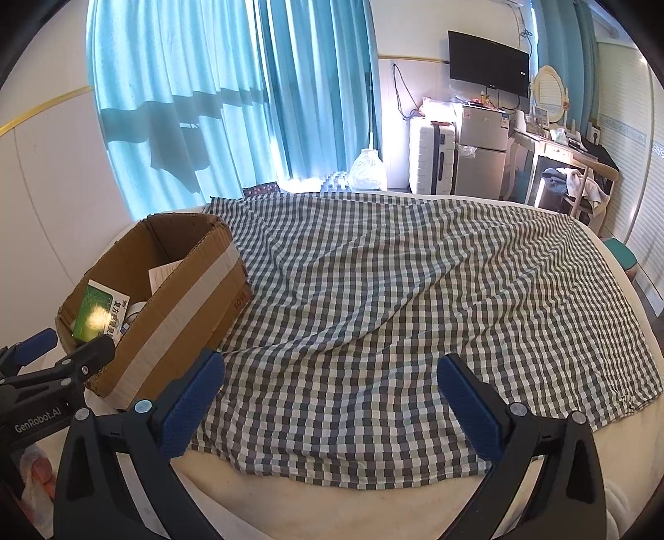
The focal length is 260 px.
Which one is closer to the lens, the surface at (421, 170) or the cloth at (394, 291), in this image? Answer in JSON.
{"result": "cloth at (394, 291)"}
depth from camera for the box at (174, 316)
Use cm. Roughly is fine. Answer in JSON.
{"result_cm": 25}
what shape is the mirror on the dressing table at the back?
oval
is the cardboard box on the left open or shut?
It's open, with a few items visible inside.
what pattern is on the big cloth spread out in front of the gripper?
black and white checks
